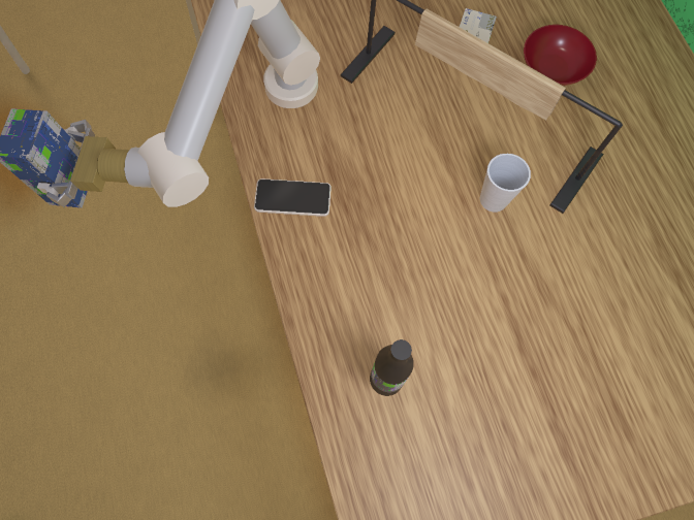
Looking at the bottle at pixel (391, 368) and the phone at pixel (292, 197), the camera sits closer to the bottle.
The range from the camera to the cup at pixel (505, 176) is one hundred twenty-six centimetres.
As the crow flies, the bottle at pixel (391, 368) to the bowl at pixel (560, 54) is eighty-four centimetres.
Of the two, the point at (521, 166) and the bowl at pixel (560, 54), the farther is the bowl at pixel (560, 54).
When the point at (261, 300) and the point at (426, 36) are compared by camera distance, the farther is the point at (261, 300).
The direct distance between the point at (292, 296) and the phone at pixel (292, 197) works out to twenty centimetres.
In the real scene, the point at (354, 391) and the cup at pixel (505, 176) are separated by fifty centimetres, point to point.
